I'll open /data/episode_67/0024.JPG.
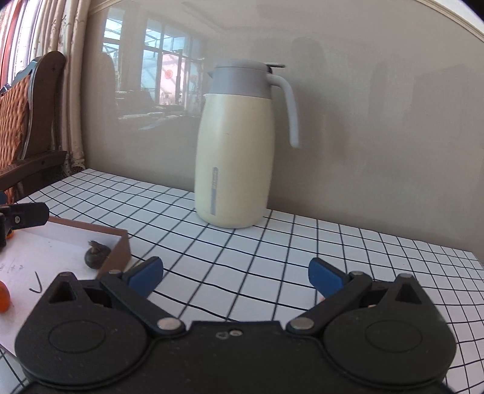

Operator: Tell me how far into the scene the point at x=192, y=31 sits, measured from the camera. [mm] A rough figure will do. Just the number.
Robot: 391
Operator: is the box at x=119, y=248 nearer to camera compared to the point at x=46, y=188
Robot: yes
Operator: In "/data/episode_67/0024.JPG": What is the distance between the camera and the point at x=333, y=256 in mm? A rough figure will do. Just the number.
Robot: 335
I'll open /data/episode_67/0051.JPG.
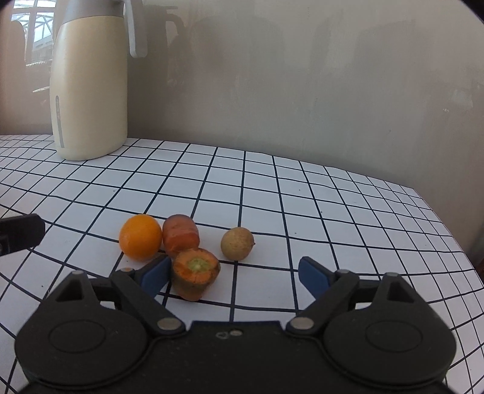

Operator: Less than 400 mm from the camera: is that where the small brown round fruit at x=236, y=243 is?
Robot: yes
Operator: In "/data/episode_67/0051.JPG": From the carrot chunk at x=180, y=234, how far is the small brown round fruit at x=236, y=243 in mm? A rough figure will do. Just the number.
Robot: 43
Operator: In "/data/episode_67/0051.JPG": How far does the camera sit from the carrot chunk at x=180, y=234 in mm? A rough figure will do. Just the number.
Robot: 163
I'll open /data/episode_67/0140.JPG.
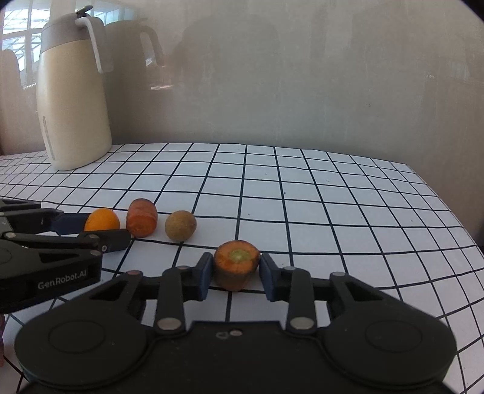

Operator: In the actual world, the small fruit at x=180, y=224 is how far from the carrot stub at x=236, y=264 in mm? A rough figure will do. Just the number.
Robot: 73
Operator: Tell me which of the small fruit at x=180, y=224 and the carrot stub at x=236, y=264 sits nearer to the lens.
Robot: carrot stub
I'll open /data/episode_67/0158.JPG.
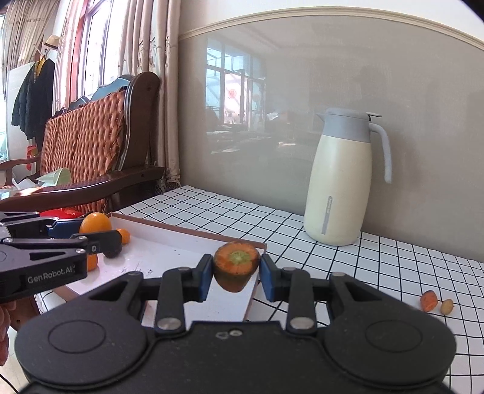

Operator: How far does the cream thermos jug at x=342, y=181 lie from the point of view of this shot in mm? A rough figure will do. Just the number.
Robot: 390
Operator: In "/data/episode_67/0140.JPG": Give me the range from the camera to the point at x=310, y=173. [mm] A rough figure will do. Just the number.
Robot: 306
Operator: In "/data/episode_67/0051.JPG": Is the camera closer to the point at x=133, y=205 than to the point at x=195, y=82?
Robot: yes
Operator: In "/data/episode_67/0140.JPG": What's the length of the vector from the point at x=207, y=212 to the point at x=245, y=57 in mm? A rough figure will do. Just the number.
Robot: 273
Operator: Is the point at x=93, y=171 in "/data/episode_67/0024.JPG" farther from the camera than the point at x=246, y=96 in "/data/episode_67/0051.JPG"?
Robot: yes
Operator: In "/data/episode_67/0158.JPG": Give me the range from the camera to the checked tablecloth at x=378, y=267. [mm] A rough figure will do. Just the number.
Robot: 361
